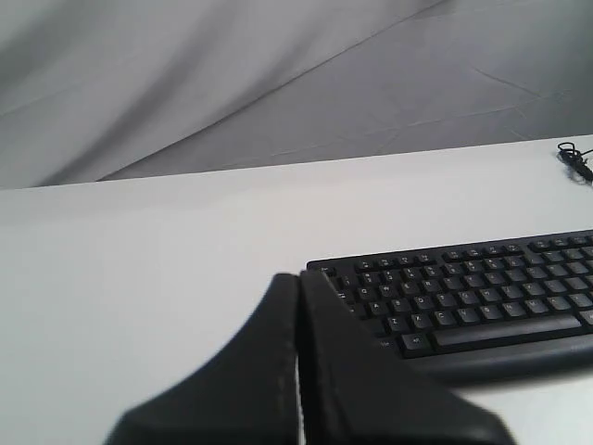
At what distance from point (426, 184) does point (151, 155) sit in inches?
23.71

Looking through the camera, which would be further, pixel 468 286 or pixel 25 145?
pixel 25 145

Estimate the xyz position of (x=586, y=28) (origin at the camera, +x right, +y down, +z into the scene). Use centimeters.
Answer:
(60.7, -36.1, 95.6)

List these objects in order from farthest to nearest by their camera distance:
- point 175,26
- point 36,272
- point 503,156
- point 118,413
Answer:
point 175,26
point 503,156
point 36,272
point 118,413

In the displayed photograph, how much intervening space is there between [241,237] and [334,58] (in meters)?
0.55

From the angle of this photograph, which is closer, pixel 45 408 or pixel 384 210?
pixel 45 408

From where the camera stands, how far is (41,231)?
0.54 m

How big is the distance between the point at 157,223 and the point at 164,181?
103mm

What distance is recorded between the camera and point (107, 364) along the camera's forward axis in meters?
0.36

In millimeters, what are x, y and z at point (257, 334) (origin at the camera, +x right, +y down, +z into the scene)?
(-7, 24, 85)

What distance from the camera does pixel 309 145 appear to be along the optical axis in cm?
101.3

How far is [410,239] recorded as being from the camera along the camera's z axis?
19.24 inches

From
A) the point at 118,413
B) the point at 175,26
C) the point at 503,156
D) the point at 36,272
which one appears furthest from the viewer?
the point at 175,26

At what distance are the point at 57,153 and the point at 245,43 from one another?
0.42 meters

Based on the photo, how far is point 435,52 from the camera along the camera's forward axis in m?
0.95

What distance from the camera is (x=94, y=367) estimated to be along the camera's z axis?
1.180 feet

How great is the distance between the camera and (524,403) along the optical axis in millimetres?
313

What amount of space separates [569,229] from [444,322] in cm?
24.9

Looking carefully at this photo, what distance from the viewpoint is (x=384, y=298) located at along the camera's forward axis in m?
0.36

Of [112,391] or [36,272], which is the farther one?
[36,272]

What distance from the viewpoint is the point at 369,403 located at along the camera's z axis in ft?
0.20

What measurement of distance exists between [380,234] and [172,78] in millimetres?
564

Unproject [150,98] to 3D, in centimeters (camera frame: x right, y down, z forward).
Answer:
(-27.8, -19.9, 88.4)
